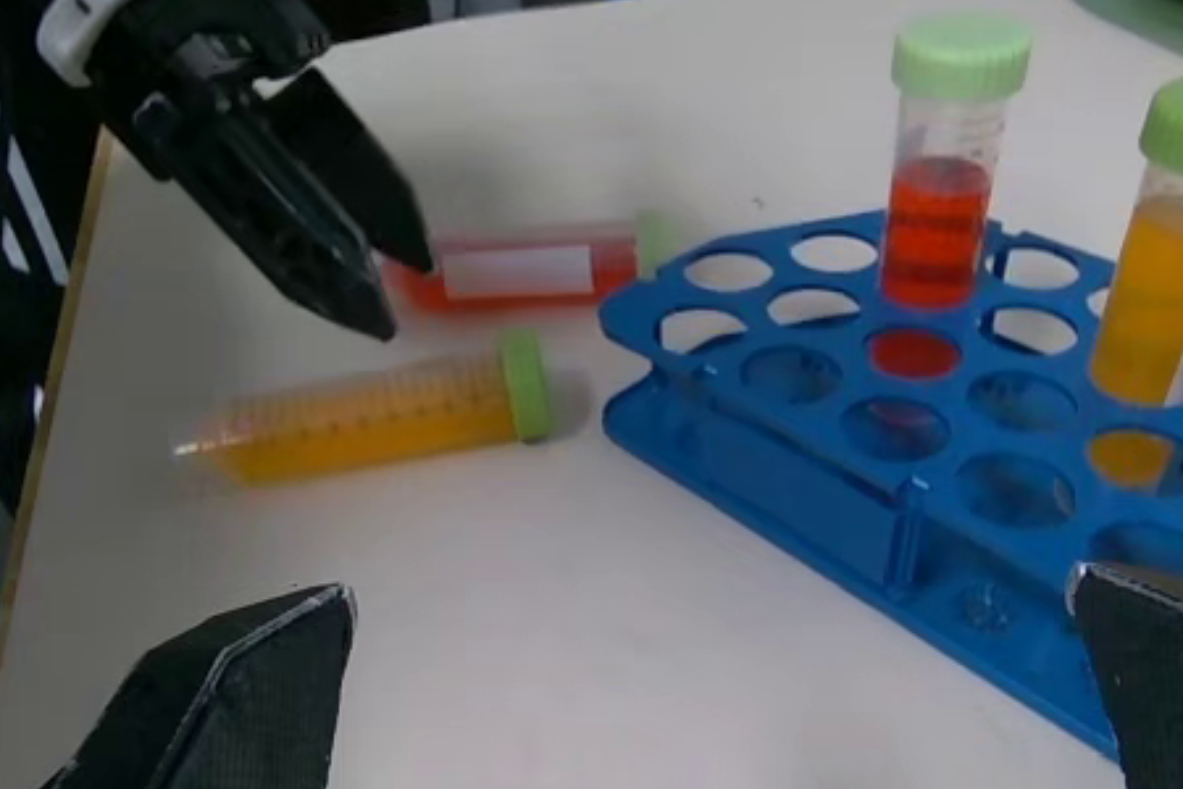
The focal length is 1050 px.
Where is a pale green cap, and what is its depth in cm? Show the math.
Location: (952, 56)
Endpoints: (895, 56), (1029, 56)
Apparent size = 1029 - 895 = 134 px
Actual size ≈ 3.3 cm
Depth = focal length × actual size / apparent size = 1050 × 3.3 / 134 = 25.9 cm
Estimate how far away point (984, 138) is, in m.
0.275
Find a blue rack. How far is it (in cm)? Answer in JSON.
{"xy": [905, 445], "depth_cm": 27.4}
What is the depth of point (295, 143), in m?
0.315
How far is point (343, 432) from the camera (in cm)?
32.2
